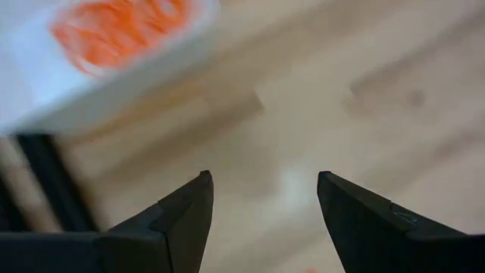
(1) Is the white basket at (45, 83) left or right of the gripper, and by how much?
A. left 0.212 m B. right 0.212 m
Solution: A.
(2) how far till the fingertips are even with the white basket at (45, 83)
A. 0.153 m B. 0.079 m
Solution: A.
